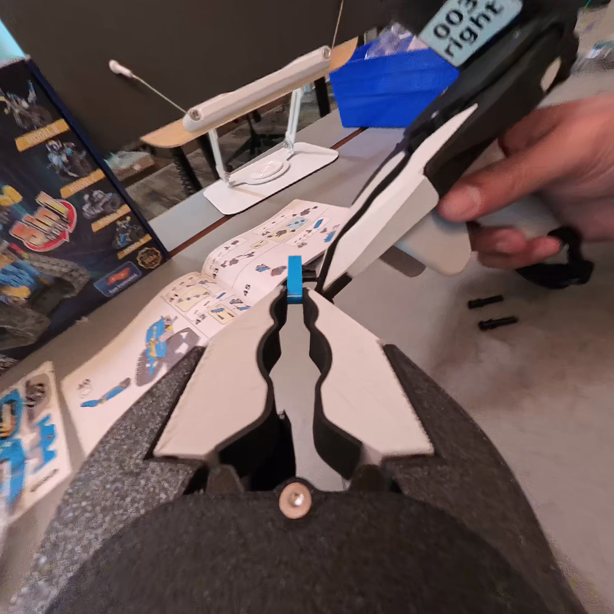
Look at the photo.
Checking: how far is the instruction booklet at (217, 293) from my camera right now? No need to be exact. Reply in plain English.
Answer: Looking through the camera, the instruction booklet at (217, 293) is about 30cm away.
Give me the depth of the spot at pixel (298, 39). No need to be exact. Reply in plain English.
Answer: The spot at pixel (298, 39) lies at roughly 37cm from the camera.
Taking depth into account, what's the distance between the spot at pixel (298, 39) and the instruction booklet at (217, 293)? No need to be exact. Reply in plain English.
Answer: The instruction booklet at (217, 293) lies at a distance from the spot at pixel (298, 39) of about 34cm.
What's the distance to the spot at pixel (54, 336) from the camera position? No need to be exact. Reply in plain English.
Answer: The distance between the lens and the spot at pixel (54, 336) is 35cm.
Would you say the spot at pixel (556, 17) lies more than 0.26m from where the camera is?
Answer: Nope.
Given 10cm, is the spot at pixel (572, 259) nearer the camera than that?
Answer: Nope.
